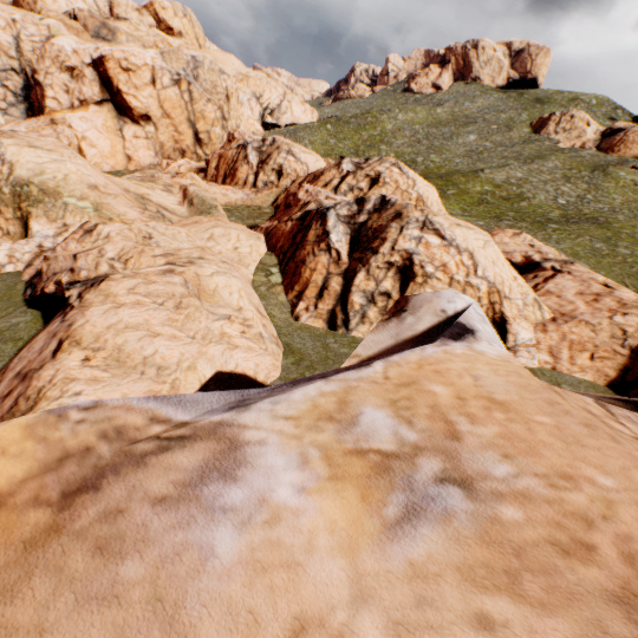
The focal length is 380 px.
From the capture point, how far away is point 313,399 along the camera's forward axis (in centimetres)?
409

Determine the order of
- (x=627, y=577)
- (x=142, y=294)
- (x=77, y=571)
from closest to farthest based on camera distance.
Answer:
(x=77, y=571), (x=627, y=577), (x=142, y=294)

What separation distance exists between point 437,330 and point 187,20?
3711 inches

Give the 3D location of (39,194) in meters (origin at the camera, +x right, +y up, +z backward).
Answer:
(-16.13, 7.20, -21.49)

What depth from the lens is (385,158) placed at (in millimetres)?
34771

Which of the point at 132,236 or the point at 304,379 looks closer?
the point at 304,379

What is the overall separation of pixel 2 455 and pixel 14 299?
18.4 m

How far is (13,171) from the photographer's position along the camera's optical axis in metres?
21.5

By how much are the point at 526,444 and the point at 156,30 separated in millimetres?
87808

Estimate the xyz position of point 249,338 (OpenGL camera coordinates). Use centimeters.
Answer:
(-275, -76, -1493)

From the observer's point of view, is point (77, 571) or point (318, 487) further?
point (318, 487)

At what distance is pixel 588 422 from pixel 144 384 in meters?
10.7

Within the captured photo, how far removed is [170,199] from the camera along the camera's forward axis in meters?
33.2

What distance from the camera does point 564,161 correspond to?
6203 cm

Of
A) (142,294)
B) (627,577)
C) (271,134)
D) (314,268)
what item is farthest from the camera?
(271,134)

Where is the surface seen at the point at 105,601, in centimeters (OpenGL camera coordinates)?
(-126, -167, -223)

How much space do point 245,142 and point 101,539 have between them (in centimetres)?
5217

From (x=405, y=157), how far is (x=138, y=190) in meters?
50.8

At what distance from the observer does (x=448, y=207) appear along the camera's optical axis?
44291 millimetres

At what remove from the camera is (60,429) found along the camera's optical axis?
10.5ft

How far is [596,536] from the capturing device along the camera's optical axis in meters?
2.80

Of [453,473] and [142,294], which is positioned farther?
[142,294]

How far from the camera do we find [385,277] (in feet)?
60.5
